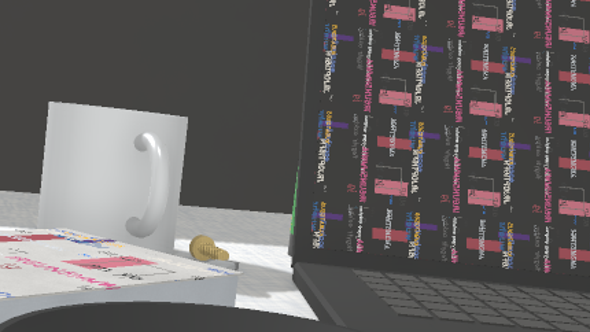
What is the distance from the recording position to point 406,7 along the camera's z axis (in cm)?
60.4

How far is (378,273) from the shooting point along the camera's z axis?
0.536 m

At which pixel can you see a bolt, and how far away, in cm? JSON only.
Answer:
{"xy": [206, 249], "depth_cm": 57.4}

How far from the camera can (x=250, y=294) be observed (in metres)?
0.498

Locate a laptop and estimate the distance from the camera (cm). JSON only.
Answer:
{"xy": [546, 165], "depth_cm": 59.0}

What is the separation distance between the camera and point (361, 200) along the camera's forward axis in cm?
56.4

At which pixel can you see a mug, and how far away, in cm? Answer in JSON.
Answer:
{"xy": [113, 173], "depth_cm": 54.4}

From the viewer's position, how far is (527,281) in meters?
0.567

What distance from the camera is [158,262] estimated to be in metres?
0.439

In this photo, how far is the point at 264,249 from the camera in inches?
26.28
